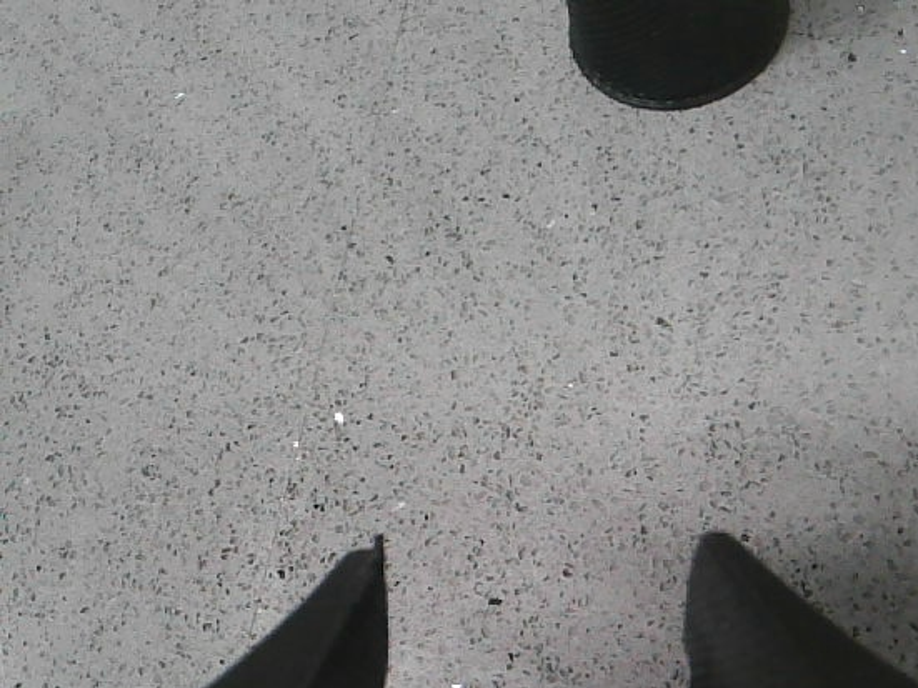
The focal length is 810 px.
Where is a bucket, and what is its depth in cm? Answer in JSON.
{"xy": [678, 50], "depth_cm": 28.2}
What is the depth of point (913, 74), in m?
0.287
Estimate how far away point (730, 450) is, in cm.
25.5
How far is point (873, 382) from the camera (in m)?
0.254
